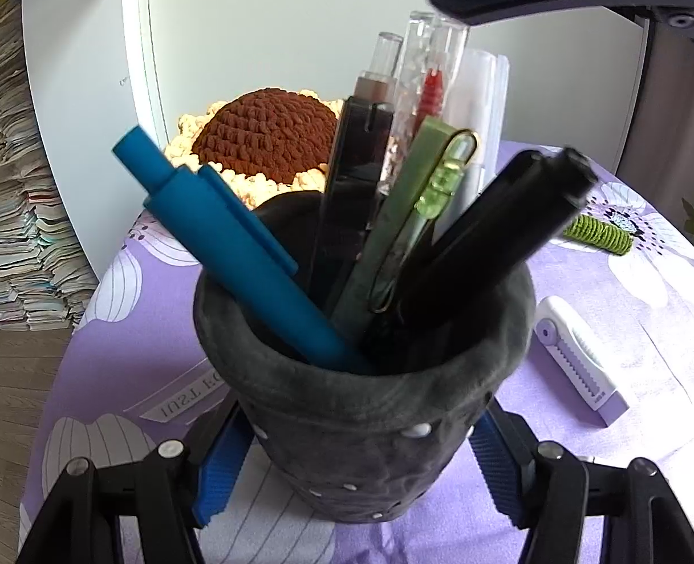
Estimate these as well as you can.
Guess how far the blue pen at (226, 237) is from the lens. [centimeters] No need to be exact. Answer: 6
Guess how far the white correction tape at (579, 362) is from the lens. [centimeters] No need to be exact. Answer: 14
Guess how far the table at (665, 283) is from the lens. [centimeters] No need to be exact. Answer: 21
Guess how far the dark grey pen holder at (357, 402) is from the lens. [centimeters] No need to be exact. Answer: 5
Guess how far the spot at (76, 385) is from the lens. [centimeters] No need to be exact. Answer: 15
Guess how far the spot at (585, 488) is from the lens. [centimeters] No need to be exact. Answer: 5
